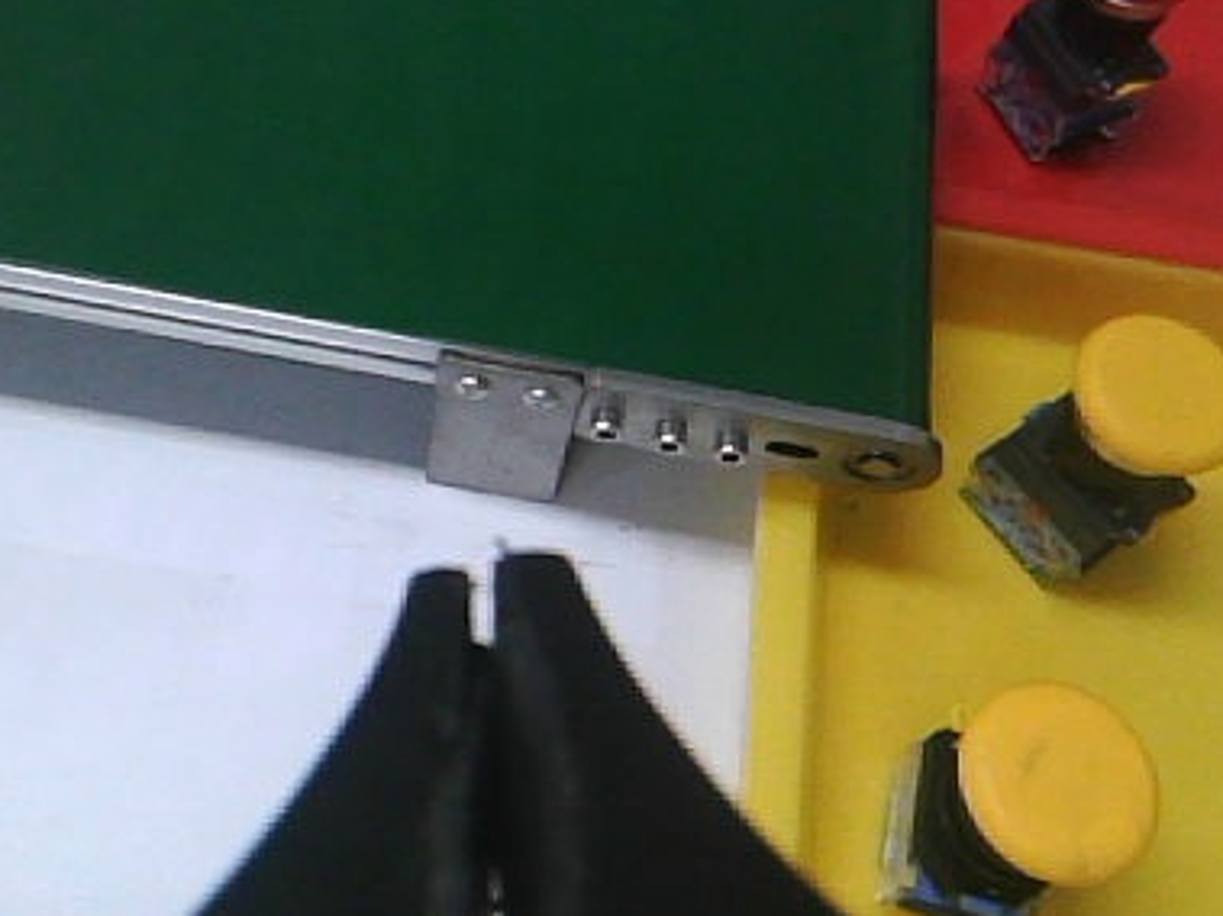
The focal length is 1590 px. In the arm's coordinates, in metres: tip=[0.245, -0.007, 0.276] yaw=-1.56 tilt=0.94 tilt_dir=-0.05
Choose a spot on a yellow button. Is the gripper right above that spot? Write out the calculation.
Yellow button: pixel (1056, 775)
Going straight down, the gripper lands: below the image
Gap right in the image ≈ 0.119 m
Gap up in the image ≈ 0.046 m
Image right, in the arm's axes = (cos(yaw), sin(yaw)) = (cos(-1.56), sin(-1.56)) = (0.011, -1.000)
Image up, in the arm's axes = (-sin(yaw), cos(yaw)) = (1.000, 0.011)
Move = gap right · image right + gap up · image up = 0.119 · (0.011, -1.000) + 0.046 · (1.000, 0.011) = (0.047, -0.118) m
Goal = tip + move = (0.245, -0.007) + (0.047, -0.118) = (0.292, -0.125) m
Distance to move = √(0.047² + (-0.118)²) = 0.127 m
Lined up (within 0.02 m)? 0.127 ≥ 0.02, so no
